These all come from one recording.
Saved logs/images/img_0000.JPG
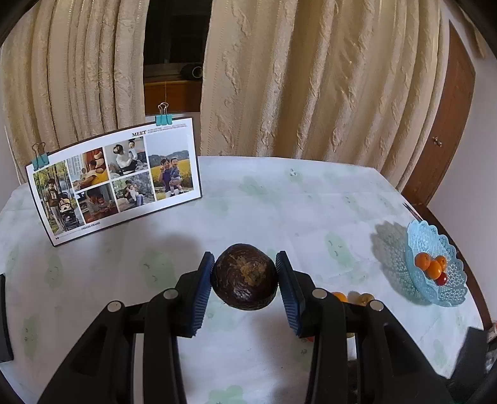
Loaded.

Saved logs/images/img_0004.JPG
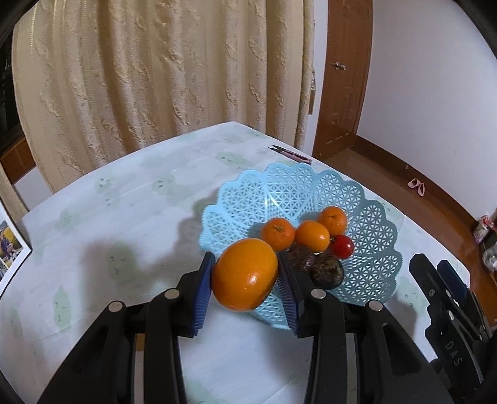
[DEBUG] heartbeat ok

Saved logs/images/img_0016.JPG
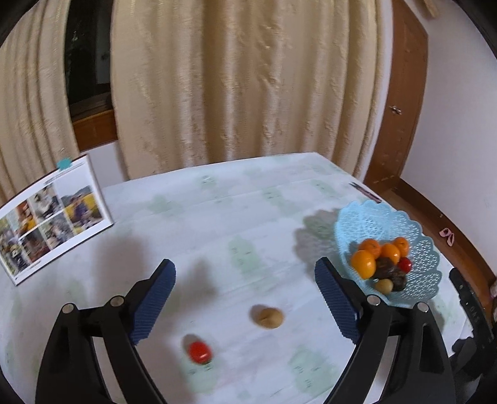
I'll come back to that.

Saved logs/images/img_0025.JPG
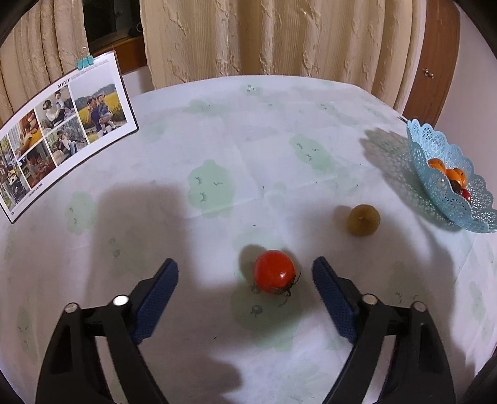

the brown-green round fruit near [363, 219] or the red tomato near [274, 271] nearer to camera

the red tomato

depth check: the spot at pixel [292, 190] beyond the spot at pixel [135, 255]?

yes

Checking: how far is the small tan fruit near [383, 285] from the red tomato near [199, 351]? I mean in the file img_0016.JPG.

approx. 247 mm

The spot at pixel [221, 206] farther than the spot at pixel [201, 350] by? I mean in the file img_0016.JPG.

approx. 213 mm

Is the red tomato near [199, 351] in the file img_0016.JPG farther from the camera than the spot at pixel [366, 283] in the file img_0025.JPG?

yes

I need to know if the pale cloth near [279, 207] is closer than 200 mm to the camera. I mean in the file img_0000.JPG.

no

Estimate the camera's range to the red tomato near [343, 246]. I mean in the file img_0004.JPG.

approx. 199 mm

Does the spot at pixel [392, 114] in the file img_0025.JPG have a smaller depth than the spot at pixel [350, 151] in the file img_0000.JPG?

yes

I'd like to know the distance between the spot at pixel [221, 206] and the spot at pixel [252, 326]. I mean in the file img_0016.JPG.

approx. 223 mm

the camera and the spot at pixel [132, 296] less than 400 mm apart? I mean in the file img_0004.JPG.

yes

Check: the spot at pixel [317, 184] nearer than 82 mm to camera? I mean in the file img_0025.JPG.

no

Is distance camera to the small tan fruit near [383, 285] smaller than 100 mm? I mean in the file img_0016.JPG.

no

